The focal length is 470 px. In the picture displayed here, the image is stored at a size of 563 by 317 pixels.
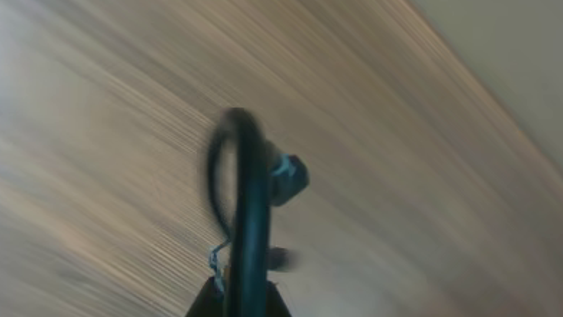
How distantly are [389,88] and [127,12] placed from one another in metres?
0.260

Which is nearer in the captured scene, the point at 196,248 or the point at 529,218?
the point at 196,248

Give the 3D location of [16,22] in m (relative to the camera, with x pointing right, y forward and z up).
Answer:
(-0.173, 0.285, 0.089)

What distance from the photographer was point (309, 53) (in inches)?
16.29

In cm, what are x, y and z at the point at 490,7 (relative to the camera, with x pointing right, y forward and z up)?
(20.1, 46.0, 14.6)

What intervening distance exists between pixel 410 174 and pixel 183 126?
23.7 centimetres

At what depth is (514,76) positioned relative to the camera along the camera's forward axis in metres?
0.518

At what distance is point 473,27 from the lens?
1.605ft

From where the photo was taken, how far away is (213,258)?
1.134 ft

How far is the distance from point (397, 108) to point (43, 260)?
0.339 meters

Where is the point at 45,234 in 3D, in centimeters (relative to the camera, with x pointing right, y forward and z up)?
(-15.0, 28.6, -4.8)

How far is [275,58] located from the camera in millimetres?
393

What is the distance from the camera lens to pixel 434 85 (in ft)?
1.640

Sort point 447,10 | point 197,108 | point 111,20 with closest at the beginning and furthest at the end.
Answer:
point 111,20, point 197,108, point 447,10

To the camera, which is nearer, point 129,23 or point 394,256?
point 129,23

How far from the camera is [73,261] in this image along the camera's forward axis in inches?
11.56

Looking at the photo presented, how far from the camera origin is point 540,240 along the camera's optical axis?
22.61 inches

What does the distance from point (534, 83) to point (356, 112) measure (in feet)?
0.717

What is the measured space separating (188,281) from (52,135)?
0.139 m

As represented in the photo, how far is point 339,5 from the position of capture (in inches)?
17.26

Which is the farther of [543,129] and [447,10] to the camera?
[543,129]

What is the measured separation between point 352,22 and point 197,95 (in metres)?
0.181

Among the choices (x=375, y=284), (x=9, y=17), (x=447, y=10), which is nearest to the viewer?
(x=9, y=17)
